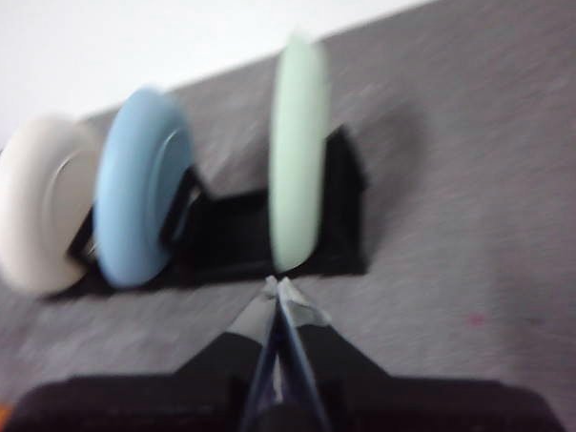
Operator: How far the fingers are from the green plate at pixel (298,149)? Answer in centimetres.
Robot: 15.9 cm
